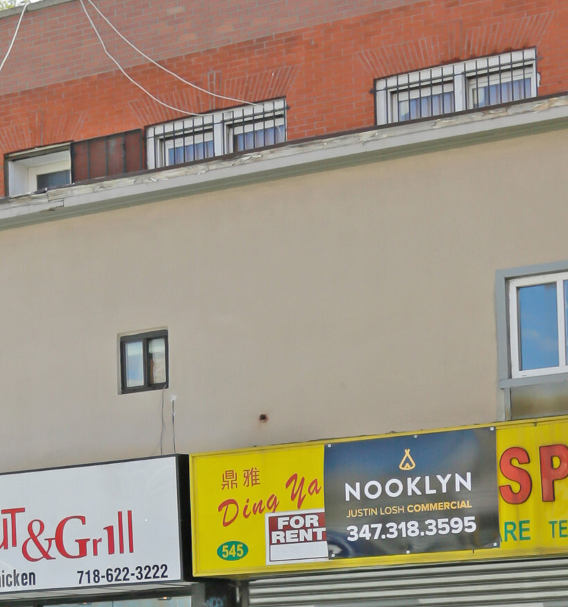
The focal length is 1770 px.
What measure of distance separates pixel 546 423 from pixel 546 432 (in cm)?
7

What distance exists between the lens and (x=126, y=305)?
17909mm

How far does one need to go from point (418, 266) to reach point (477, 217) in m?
0.71

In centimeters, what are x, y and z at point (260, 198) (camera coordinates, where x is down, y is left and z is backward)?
(-102, 23, -1722)

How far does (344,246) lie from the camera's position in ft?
54.7

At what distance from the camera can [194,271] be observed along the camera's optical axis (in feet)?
57.5

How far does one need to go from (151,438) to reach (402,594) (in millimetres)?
3083

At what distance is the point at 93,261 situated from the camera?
18.2 meters

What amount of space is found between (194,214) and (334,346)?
2.12m

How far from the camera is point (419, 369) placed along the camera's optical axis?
52.8ft

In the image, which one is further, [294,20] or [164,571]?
[294,20]

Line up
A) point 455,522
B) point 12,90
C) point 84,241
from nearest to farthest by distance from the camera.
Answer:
point 455,522, point 84,241, point 12,90

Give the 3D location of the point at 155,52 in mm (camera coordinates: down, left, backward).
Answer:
(-3028, 1554, -21380)

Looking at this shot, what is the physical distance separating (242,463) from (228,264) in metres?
2.07

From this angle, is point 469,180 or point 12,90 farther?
point 12,90

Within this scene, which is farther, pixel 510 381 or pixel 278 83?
pixel 278 83

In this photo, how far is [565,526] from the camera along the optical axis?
14729 millimetres

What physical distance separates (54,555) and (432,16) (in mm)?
7170

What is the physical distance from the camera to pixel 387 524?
15.6m

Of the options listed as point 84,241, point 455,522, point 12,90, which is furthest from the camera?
point 12,90

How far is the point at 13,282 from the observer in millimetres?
18646

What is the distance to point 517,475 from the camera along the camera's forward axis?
15011 millimetres

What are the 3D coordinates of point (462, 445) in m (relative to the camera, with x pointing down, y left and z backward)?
(1.23, -1.54, -15.29)
